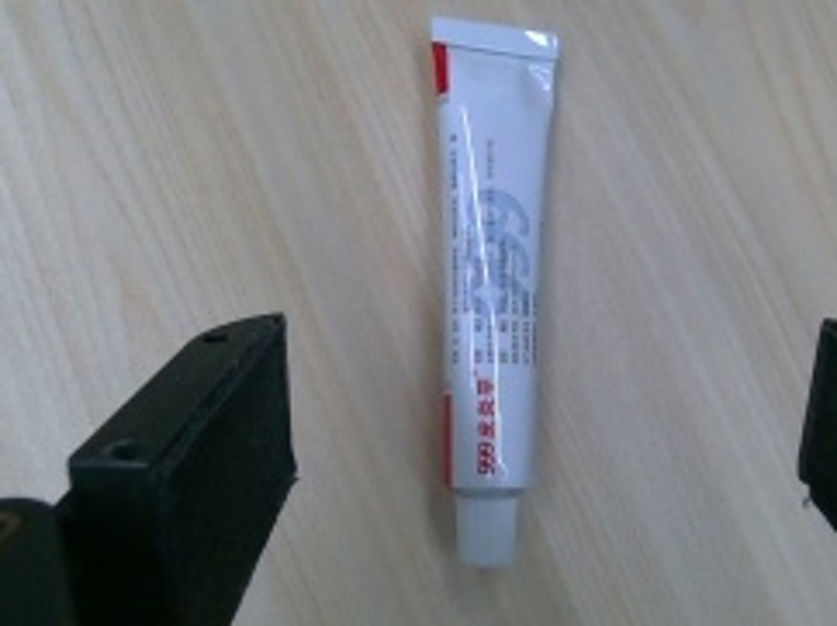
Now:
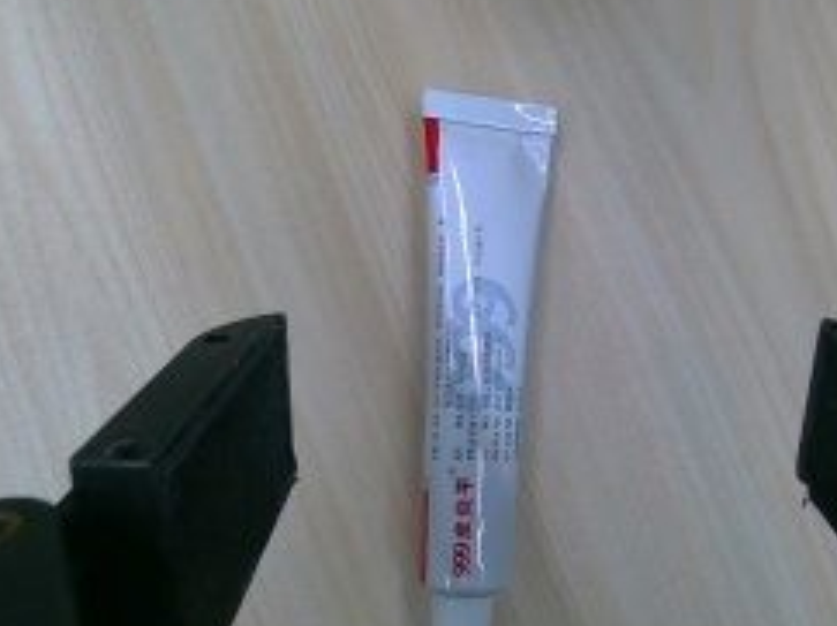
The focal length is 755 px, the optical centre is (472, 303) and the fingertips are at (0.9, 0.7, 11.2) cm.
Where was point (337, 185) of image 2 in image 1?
[349, 112]
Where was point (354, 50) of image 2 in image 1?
out of view
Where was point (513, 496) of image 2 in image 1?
[532, 400]
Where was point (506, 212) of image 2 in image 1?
[514, 130]
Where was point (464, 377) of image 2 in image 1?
[482, 283]
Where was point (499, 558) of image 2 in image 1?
[520, 459]
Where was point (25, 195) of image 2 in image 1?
[49, 125]
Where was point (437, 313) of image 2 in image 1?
[452, 223]
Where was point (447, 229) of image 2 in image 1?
[459, 146]
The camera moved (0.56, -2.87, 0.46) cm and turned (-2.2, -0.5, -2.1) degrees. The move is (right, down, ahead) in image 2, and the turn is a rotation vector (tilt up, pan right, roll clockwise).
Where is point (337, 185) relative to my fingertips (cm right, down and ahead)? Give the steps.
Match in image 1: (349, 112)
Lens distortion: small
Without the rotation = (349, 112) rotated by (2.2, 0.5, 2.1) degrees = (362, 77)
Parallax in y = 77 − 185 = -108 px
Pixels from centre = 77 − 303 = -226 px
Depth = (focal length × move down − pixels from centre × move ahead) / parallax = (755 × (-2.87) − (-226) × 0.46) / (-108) = (-2166.85 − (-103.96)) / (-108) = -2062.89 / (-108) = 19.1 cm
Right of the camera = (x − centre x) × depth / focal length = (337 − 472) × 19.1 / 755 = -3.4 cm
Down from the camera = (y − centre y) × depth / focal length = (185 − 303) × 19.1 / 755 = -3.0 cm
From the fingertips = (right, down, depth) − fingertips = (-3.4, -3.0, 19.1) − (0.9, 0.7, 11.2) = (-4.3, -3.7, 7.9) cm
Would closing now pinch that exact spot? no
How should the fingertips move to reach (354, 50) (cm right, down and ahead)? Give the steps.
Match in image 1: out of view, so can't triangulate
Depth ≈ 19.2 cm
Right of the camera = (x − centre x) × depth / focal length = (354 − 472) × 19.2 / 755 = -3.0 cm
Down from the camera = (y − centre y) × depth / focal length = (50 − 303) × 19.2 / 755 = -6.4 cm
From the fingertips = (right, down, depth) − fingertips = (-3.0, -6.4, 19.2) − (0.9, 0.7, 11.2) = (-3.9, -7.1, 8.0) cm
Would closing now pinch that exact spot? no
